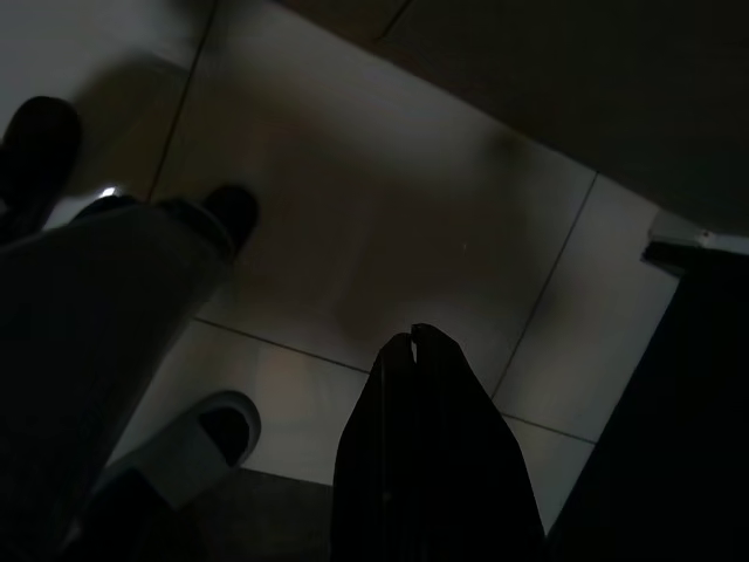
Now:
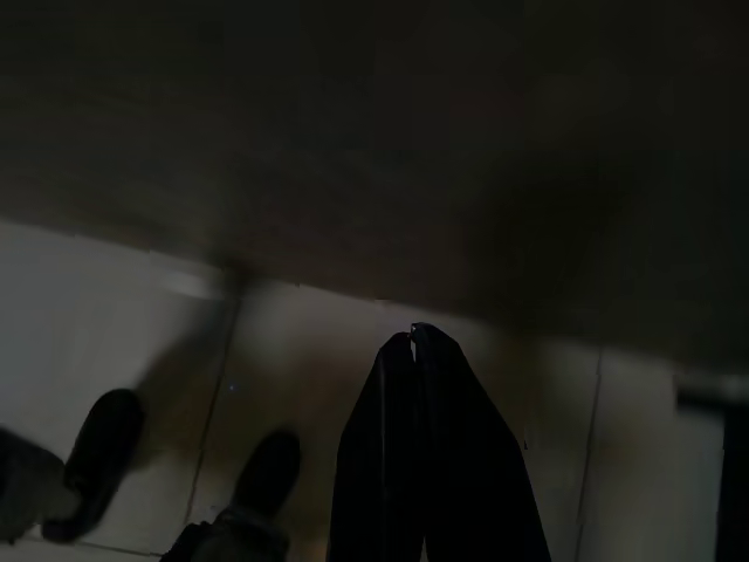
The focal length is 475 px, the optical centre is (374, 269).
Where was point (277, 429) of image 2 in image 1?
[236, 185]
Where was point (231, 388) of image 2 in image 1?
[188, 128]
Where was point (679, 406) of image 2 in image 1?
[646, 255]
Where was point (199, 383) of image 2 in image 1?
[152, 114]
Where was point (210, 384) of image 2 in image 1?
[164, 118]
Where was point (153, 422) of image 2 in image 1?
[95, 146]
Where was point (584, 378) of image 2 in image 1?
[567, 206]
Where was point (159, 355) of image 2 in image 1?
[106, 68]
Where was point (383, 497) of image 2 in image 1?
on the gripper
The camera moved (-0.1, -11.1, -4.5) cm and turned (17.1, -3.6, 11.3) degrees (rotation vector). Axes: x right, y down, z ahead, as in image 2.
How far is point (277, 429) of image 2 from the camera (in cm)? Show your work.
Same point in image 1: (236, 185)
Lens distortion: small
Corrected for the turn = (236, 185) rotated by (-17.1, 3.6, -11.3) degrees = (268, 353)
Shift in y = 353 - 429 = -76 px
Pixels from centre = 353 - 269 = 84 px
Depth = (focal length · move down - pixels from centre · move ahead) / shift = (475 · (-11.1) - 84 · (-4.5)) / (-76) = (-5272.5 - (-378)) / (-76) = -4894.5 / (-76) = 64.4 cm
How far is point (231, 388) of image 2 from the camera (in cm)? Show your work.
Same point in image 1: (188, 128)
Lens distortion: small
Corrected for the turn = (188, 128) rotated by (-17.1, 3.6, -11.3) degrees = (218, 308)
Shift in y = 308 - 388 = -80 px
Pixels from centre = 308 - 269 = 39 px
Depth = (focal length · move down - pixels from centre · move ahead) / shift = (475 · (-11.1) - 39 · (-4.5)) / (-80) = (-5272.5 - (-175.5)) / (-80) = -5097 / (-80) = 63.7 cm
